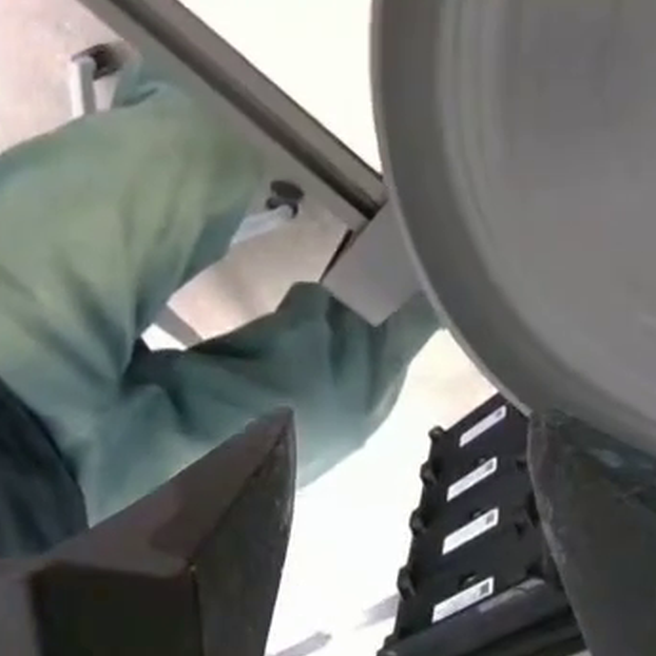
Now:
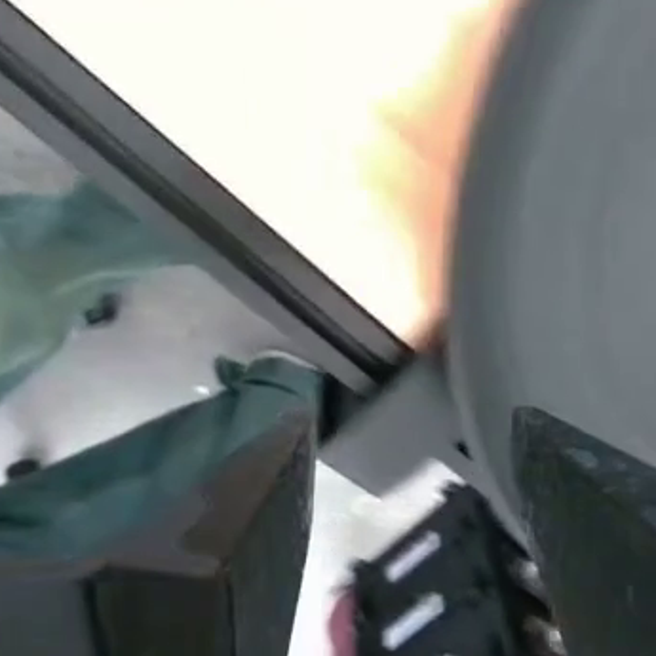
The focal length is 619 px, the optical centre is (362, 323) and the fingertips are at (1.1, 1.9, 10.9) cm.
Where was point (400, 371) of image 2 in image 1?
[382, 207]
